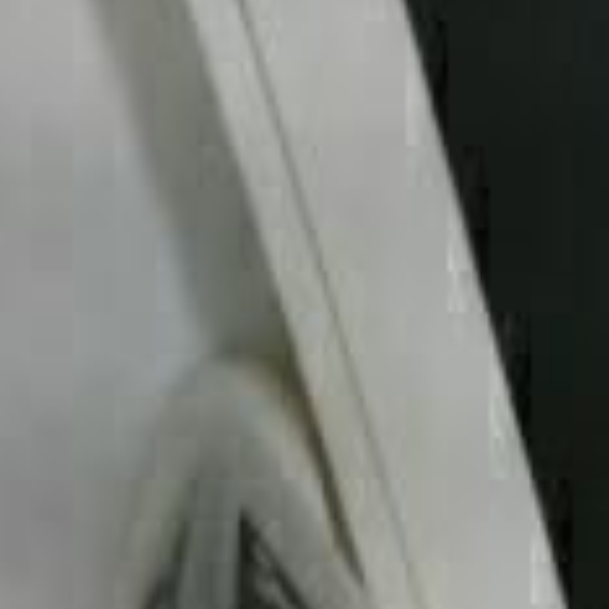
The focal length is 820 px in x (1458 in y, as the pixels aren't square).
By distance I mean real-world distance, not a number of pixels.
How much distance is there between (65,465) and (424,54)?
7.8cm

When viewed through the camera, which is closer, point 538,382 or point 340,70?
point 340,70

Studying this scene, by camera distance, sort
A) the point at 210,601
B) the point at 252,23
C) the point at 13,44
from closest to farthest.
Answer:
1. the point at 210,601
2. the point at 252,23
3. the point at 13,44

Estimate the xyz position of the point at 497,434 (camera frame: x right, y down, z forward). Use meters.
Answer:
(0.030, 0.012, 0.131)

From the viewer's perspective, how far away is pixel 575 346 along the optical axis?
0.160 metres

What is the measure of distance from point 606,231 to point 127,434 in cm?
9.1

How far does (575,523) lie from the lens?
0.536 feet

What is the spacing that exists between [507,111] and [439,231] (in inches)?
1.35

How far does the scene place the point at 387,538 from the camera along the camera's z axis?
0.430 ft

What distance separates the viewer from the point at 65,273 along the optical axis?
5.75 inches

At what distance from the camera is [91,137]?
5.68 inches

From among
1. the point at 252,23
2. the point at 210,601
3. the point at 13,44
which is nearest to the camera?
the point at 210,601

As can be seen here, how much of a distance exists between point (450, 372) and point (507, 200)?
0.113 ft

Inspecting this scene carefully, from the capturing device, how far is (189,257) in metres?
0.148

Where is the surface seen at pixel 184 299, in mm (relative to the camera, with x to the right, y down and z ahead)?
(-22, -1, 148)

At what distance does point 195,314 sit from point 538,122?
66 mm

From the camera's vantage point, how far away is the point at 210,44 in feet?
0.394

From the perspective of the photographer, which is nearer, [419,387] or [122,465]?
[419,387]

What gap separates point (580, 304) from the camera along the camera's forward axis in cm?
15.9

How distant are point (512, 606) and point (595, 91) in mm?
57

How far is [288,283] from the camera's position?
0.125 metres

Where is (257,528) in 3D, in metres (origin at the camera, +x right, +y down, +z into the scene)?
(-0.005, 0.015, 0.095)

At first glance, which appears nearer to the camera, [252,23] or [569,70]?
[252,23]
